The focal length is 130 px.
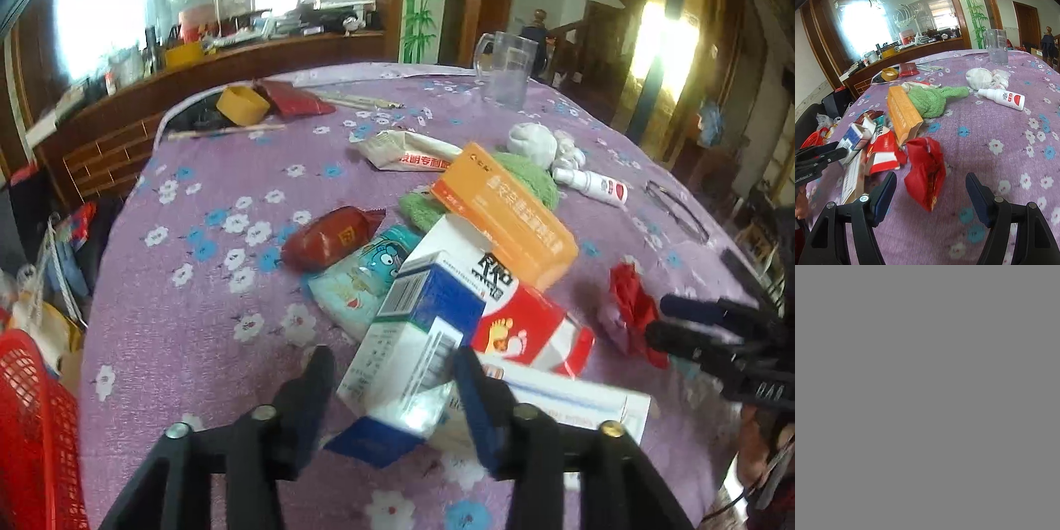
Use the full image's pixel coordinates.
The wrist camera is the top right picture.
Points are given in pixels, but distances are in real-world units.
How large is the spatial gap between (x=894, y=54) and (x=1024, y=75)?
0.825 metres

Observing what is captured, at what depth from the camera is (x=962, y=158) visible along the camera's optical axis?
163 millimetres

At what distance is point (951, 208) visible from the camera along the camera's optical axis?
0.393ft

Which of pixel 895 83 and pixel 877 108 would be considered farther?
pixel 895 83

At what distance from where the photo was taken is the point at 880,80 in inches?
19.68

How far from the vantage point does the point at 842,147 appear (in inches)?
7.02

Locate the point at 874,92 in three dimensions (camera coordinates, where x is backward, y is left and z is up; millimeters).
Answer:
(-469, 219, 167)

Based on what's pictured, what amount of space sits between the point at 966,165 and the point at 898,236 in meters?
0.126

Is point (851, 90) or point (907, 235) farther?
point (851, 90)

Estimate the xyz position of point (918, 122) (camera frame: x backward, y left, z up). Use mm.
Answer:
(-185, 13, 14)

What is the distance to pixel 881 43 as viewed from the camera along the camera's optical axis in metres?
0.849

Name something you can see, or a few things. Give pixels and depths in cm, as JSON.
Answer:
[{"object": "counter", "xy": [1004, 126], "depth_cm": 17.6}, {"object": "crumpled red wrapper", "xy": [926, 172], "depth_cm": 12.5}, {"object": "orange carton", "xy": [902, 112], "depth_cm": 19.1}, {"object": "red-and-white carton", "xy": [881, 154], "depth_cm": 17.5}]

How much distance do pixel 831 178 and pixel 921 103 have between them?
25.7 centimetres

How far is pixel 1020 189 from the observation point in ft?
0.344

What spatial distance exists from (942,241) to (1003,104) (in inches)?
9.56

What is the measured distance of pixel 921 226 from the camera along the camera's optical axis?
0.113 meters

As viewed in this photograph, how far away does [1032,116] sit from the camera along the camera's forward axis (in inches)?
6.69

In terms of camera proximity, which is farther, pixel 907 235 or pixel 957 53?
pixel 957 53
